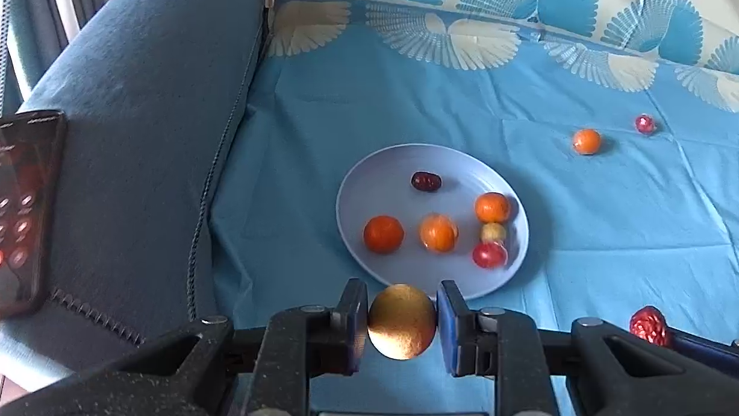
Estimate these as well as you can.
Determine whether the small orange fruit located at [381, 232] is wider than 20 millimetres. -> yep
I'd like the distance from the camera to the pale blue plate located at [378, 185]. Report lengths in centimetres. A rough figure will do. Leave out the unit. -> 47
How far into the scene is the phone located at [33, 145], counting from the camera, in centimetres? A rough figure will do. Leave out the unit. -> 23
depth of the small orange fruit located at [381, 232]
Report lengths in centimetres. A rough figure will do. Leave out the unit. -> 42
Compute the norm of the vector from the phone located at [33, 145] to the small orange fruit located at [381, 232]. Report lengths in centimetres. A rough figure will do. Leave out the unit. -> 31
